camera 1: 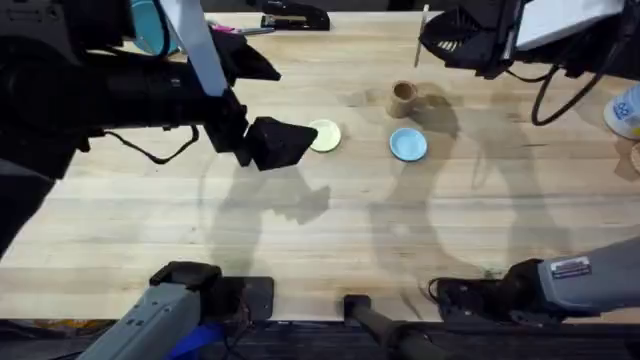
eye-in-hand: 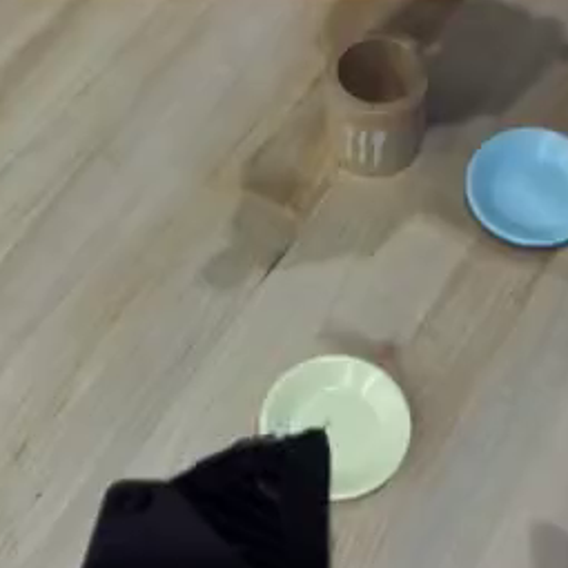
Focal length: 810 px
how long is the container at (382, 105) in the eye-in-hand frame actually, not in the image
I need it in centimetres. 7.6 centimetres
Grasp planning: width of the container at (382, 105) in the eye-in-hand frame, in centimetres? 5.0 centimetres
